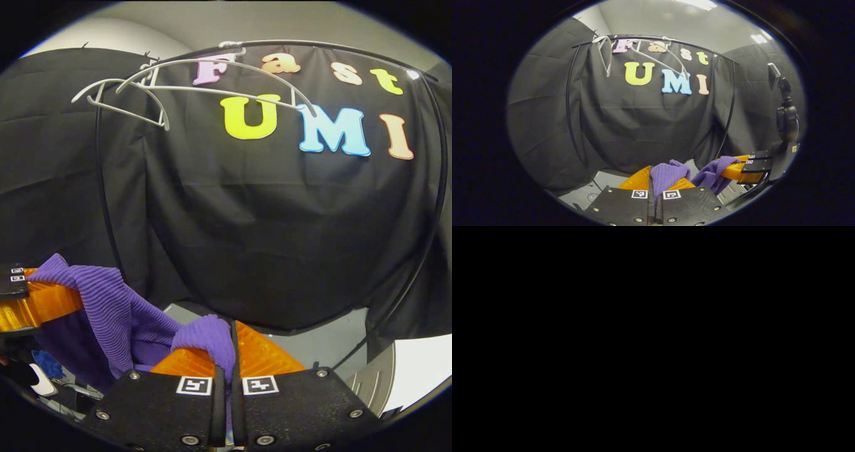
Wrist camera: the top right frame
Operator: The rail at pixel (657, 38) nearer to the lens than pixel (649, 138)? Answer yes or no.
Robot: Yes
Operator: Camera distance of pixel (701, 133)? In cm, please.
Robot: About 94.9 centimetres
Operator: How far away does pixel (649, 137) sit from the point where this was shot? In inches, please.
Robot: About 32.3 inches
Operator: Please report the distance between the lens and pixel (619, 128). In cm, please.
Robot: About 76.3 centimetres
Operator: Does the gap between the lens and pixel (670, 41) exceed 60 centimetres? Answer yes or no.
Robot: No
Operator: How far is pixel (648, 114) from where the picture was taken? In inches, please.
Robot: About 31.5 inches
